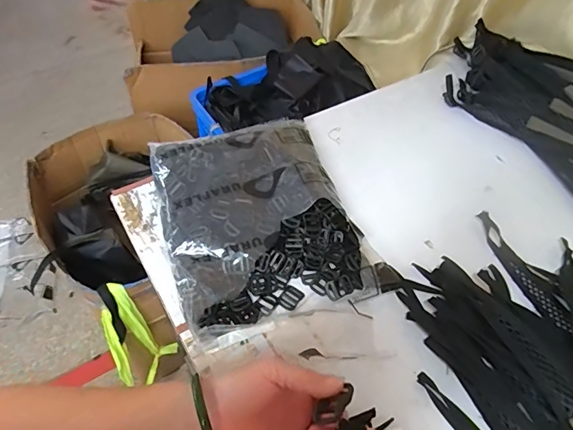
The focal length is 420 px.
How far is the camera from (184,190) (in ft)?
2.002

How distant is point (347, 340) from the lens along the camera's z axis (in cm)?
53.0

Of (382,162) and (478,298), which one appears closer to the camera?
(478,298)

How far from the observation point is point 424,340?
0.530m

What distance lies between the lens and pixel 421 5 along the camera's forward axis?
41.53 inches

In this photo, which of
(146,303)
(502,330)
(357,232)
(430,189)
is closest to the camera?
(502,330)

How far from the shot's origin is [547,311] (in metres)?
0.556

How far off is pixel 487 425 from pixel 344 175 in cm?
40.2

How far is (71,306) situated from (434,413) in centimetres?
120.9

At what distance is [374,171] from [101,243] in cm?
67.8

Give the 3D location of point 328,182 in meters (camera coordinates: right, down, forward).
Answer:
(0.062, -0.048, 0.628)

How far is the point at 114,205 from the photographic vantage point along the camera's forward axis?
2.151 ft

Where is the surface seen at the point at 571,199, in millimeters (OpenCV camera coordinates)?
(455, -25, 682)

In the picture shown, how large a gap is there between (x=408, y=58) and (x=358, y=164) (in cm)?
59.8

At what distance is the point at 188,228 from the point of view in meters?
0.582

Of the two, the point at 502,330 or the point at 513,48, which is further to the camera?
the point at 513,48

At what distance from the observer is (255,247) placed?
1.888 ft

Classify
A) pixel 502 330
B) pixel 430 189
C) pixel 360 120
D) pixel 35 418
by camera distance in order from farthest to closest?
pixel 360 120 > pixel 430 189 > pixel 502 330 > pixel 35 418

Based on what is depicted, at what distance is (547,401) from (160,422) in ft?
1.291

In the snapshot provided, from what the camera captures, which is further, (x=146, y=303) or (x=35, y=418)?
(x=146, y=303)

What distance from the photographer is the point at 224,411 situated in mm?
329

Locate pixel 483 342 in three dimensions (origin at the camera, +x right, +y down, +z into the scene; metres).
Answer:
(0.237, 0.154, 0.512)

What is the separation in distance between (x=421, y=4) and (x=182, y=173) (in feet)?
2.617
